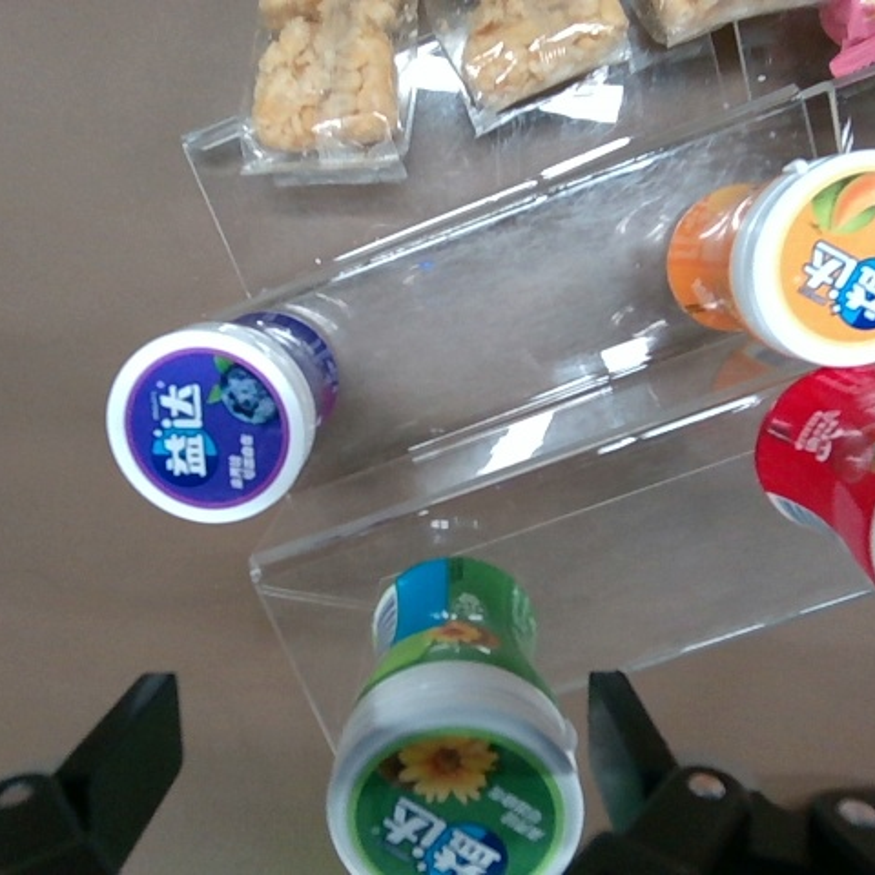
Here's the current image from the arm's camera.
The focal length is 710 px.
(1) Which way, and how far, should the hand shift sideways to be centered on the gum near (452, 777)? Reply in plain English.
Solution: 1.4 cm to the right, more or less.
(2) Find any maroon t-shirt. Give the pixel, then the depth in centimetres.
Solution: I can't tell, because I don't see any maroon t-shirt.
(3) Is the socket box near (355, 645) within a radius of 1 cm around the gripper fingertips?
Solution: I can't tell, because I don't see any socket box.
